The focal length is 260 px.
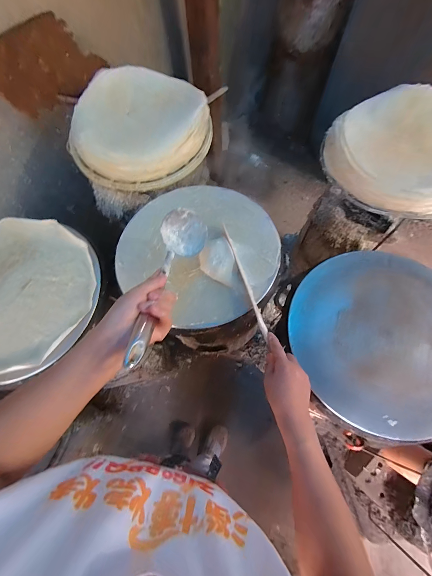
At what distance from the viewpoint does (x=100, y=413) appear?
107.9 centimetres

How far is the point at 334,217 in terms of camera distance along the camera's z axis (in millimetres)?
860

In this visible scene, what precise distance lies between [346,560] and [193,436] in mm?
1022

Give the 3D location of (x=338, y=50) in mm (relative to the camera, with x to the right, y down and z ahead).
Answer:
(668, -1303, 1399)

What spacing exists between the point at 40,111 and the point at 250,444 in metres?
1.527

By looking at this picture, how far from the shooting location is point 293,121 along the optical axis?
176.9 centimetres

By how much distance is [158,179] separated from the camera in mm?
706

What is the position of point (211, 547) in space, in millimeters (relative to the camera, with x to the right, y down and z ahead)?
(-4, 229, 226)

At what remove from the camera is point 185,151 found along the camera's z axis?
26.93 inches

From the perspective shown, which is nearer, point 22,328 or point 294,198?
point 22,328

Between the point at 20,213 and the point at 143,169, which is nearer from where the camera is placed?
the point at 143,169

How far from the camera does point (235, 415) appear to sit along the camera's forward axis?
4.109 ft

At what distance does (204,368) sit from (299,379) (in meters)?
0.933

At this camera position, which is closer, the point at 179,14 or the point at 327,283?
the point at 327,283

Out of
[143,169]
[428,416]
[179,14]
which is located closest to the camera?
[428,416]

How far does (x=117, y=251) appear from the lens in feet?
1.985

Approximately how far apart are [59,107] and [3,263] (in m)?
0.583

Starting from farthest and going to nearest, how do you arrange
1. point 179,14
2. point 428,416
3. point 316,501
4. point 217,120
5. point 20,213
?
point 217,120 > point 179,14 > point 20,213 > point 428,416 > point 316,501

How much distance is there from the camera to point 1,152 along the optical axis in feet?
2.625

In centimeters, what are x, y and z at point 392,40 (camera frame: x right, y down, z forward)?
(75.9, -106.5, 110.0)

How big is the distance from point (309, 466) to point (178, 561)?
8.39 inches

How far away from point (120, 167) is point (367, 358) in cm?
73.1

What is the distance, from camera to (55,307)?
557mm
